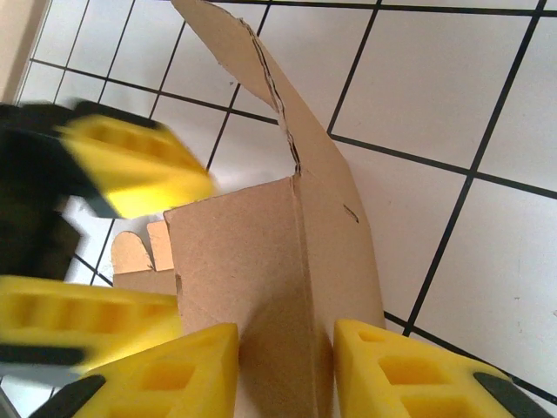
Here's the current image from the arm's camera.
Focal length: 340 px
Identify the one closer to the camera: pixel (511, 39) or pixel (154, 141).
pixel (154, 141)
Identify the one closer to the camera: pixel (137, 89) or pixel (324, 301).
pixel (324, 301)
Identify the one closer to the camera: pixel (26, 116) or pixel (533, 337).
pixel (26, 116)
Camera-to-pixel (524, 270) range (centimetres)? Leave out the unit.
18.6
How long would a straight line from pixel (137, 89) to pixel (26, 116) be (centimetres)? Leave out the unit.
25.6
Q: distance between pixel (533, 337) and pixel (524, 270) (centimetres)? Leave out the unit.
3.5
